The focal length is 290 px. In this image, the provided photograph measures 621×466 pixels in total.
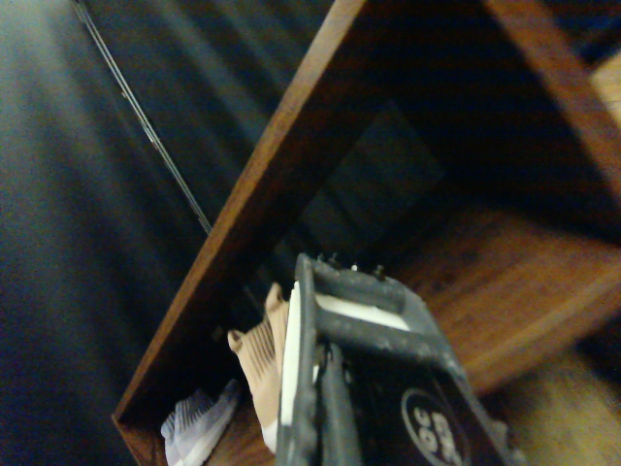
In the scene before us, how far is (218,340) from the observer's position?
0.406 meters
